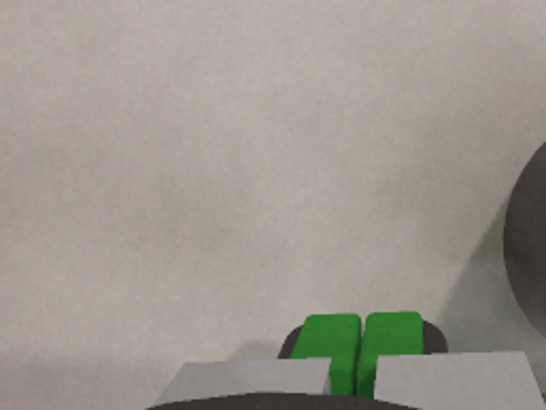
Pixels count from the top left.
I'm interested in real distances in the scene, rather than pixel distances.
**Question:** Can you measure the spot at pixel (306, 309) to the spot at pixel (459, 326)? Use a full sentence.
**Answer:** The segment joining the spot at pixel (306, 309) and the spot at pixel (459, 326) has a length of 0.043 meters.

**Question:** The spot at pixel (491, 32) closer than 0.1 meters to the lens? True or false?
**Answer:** false

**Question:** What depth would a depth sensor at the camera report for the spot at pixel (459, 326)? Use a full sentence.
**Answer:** Relative to the camera, the spot at pixel (459, 326) sits at a depth of 0.195 meters.

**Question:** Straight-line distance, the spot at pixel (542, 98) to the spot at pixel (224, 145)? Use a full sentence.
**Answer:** A straight line from the spot at pixel (542, 98) to the spot at pixel (224, 145) would be 0.089 meters long.

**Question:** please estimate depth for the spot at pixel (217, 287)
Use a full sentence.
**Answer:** The camera depth at the spot at pixel (217, 287) is 0.195 meters.

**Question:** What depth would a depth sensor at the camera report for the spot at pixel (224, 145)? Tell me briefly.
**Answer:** The depth of the spot at pixel (224, 145) is 0.192 meters.

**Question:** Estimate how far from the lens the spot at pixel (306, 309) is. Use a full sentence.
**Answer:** In camera coordinates, the spot at pixel (306, 309) has a depth of 0.196 meters.

